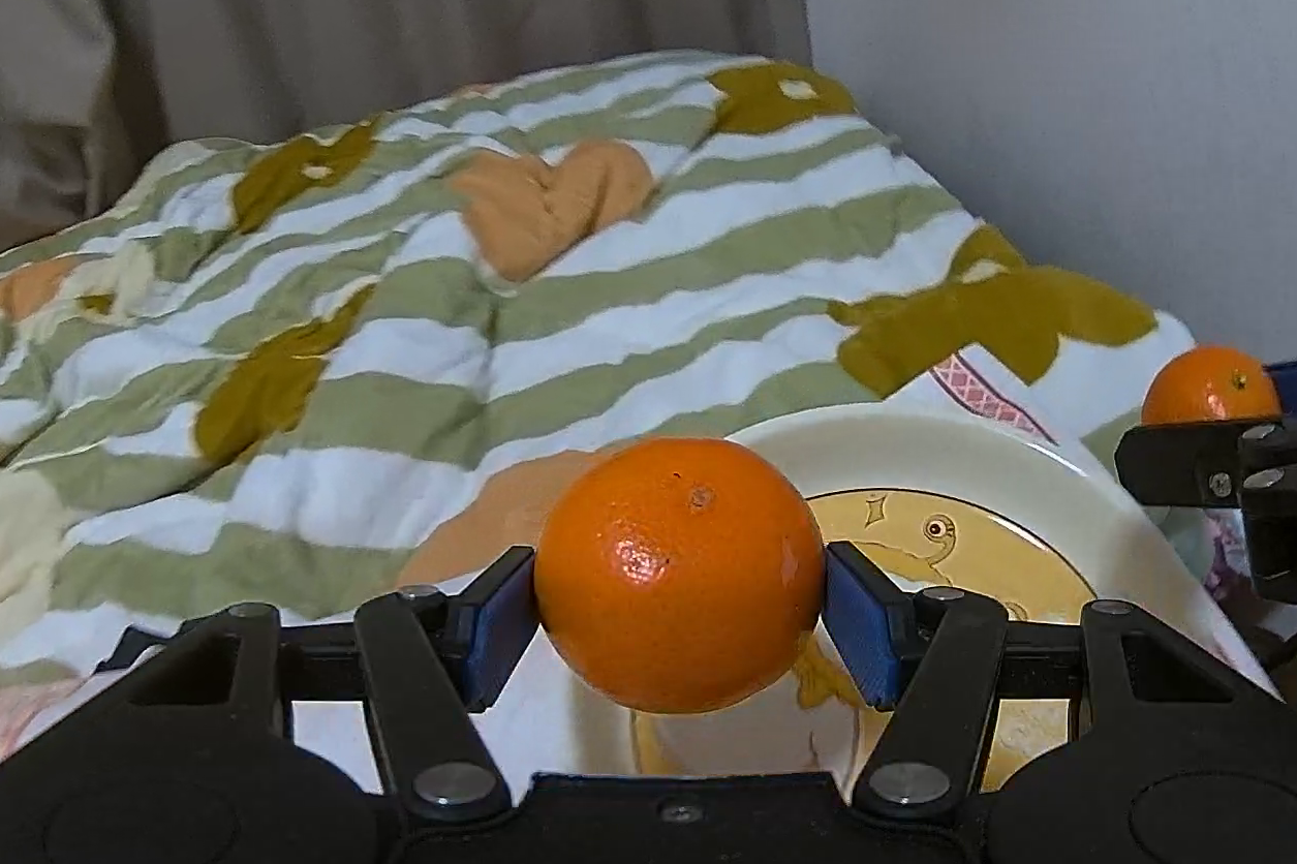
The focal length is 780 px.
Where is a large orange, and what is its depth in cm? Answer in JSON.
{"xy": [681, 554], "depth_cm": 12.6}
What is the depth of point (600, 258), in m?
0.746
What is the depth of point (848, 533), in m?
0.268
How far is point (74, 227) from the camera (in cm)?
92.1
